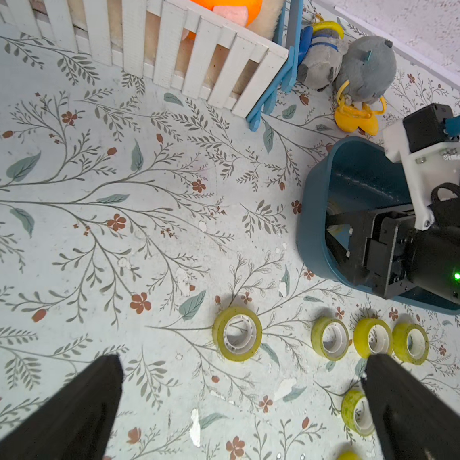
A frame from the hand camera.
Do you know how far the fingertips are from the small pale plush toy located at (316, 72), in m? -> 0.365 meters
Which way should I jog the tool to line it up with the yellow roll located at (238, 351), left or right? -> left
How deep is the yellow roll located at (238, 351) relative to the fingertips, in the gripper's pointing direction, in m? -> 0.125 meters
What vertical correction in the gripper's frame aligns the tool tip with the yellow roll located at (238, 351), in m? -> down by 0.152 meters
